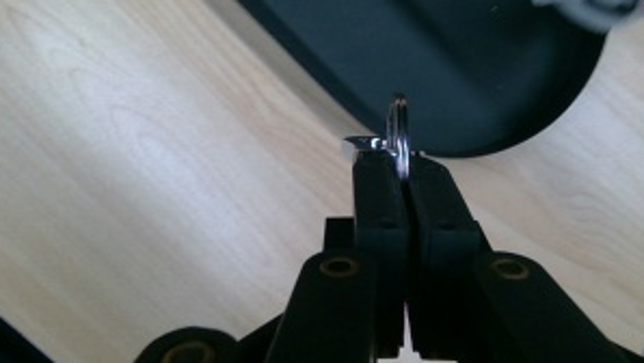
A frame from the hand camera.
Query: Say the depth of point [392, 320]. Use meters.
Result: It's about 0.081 meters away.
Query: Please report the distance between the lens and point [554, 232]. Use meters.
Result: 0.265 meters from the camera.
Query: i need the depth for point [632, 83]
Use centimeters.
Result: Looks like 25.2 centimeters.
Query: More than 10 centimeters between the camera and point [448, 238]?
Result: No
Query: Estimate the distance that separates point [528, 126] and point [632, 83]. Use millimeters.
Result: That's roughly 65 millimeters.
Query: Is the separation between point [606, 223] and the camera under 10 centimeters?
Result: No
